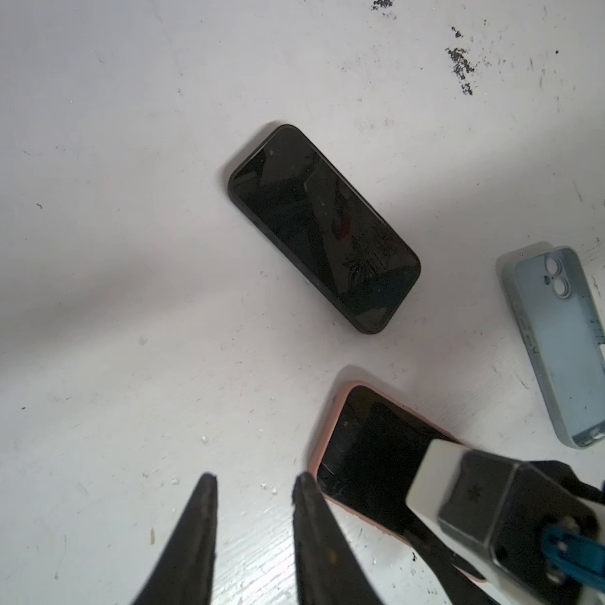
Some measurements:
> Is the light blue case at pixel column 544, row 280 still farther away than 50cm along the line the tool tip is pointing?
No
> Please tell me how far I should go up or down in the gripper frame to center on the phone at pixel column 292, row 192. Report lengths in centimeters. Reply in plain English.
Approximately 4.0cm up.
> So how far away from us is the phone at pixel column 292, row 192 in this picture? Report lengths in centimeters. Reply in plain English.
Depth: 24.4cm.
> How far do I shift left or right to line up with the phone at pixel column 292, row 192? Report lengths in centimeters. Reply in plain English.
Looks like 3.0cm to the right.
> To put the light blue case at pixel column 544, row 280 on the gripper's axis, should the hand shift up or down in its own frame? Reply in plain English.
You'd move down.
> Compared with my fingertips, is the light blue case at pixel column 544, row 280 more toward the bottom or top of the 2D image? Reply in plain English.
The light blue case at pixel column 544, row 280 is closer to the top edge than the fingertips.
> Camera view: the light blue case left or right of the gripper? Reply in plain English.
right
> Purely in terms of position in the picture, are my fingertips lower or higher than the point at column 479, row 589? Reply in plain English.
The fingertips are higher in the picture.
